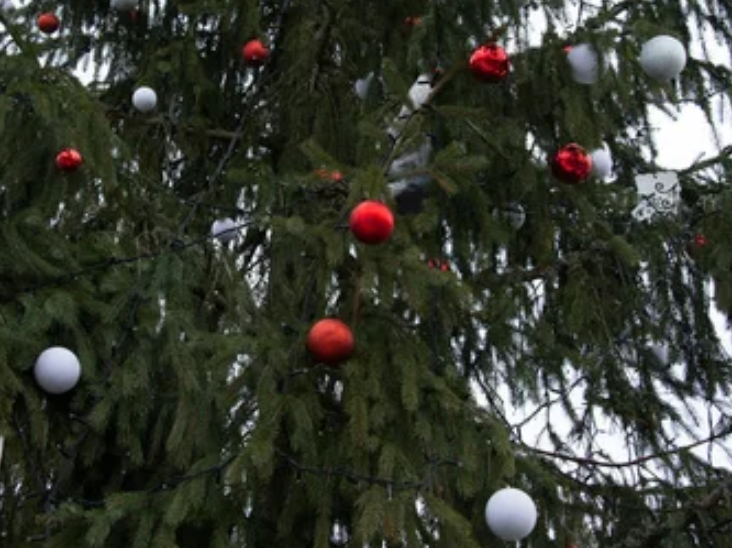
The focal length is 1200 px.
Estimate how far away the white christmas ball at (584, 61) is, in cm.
350.4
